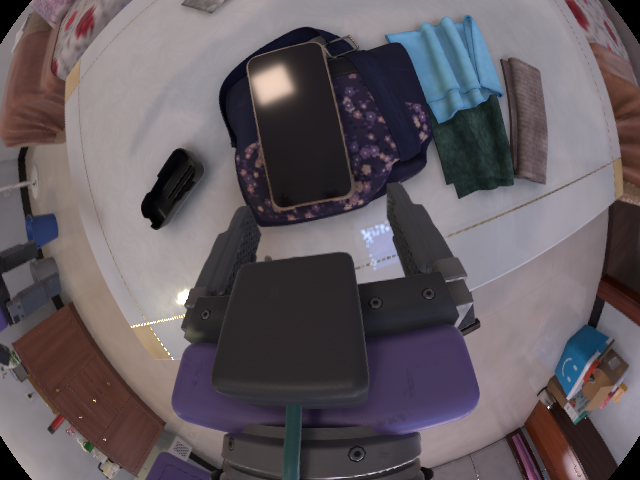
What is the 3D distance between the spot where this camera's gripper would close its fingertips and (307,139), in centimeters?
8.0

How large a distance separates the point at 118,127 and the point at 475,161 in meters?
0.54

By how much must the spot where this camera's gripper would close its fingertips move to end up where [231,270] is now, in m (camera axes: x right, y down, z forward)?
(-0.045, 0.037, -0.046)

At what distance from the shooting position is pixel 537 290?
29.83 inches

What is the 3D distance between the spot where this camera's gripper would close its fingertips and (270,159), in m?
0.08

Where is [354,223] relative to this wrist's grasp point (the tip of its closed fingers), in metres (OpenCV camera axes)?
(0.041, 0.002, 0.106)

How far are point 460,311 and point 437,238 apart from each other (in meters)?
0.04

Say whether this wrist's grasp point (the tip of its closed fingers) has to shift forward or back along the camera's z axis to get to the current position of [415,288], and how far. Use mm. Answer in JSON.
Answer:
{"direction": "back", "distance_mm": 89}

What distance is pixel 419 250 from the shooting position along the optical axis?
9.4 cm

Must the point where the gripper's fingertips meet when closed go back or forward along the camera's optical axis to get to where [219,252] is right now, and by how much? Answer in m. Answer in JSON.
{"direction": "back", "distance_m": 0.041}

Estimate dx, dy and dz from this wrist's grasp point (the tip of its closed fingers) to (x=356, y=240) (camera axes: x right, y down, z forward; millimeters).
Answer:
(44, 22, 111)

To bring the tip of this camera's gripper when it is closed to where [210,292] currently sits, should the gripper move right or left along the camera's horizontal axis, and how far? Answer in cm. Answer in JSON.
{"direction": "left", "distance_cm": 5.1}

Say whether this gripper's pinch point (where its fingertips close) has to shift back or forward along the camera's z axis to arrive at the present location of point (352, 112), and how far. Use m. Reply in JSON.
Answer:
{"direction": "forward", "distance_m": 0.033}

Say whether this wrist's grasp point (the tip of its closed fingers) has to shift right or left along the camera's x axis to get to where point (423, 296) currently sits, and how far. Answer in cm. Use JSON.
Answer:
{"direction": "right", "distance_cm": 3.3}

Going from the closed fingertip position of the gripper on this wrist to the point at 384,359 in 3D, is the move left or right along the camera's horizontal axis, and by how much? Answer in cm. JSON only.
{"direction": "right", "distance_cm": 1.8}

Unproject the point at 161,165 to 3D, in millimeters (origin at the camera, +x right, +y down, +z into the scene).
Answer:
(-227, -107, 256)

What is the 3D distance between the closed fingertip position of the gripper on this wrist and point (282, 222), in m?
0.09

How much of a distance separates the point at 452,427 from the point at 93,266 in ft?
9.23

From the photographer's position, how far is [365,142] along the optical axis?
0.644 feet

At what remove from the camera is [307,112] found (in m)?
0.18
